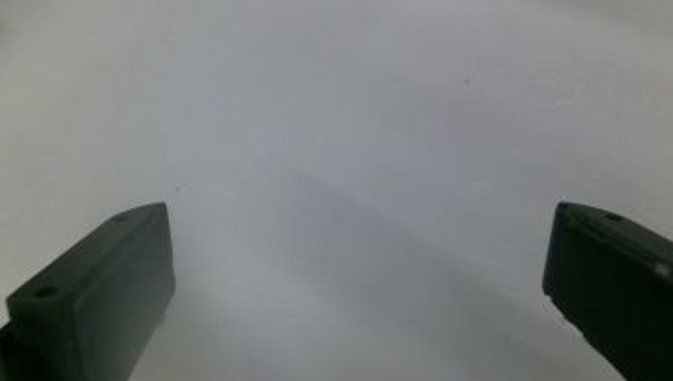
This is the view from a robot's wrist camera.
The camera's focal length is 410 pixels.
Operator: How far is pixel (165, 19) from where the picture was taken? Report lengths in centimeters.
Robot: approximately 20.4 centimeters
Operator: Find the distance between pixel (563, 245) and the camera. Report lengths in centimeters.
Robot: approximately 8.8 centimeters
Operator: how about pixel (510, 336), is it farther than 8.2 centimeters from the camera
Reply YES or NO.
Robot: YES
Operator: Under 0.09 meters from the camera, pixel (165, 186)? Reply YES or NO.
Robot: NO
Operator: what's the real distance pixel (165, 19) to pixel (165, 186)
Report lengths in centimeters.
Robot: approximately 9.3 centimeters
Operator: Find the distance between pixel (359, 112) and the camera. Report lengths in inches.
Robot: approximately 6.7 inches
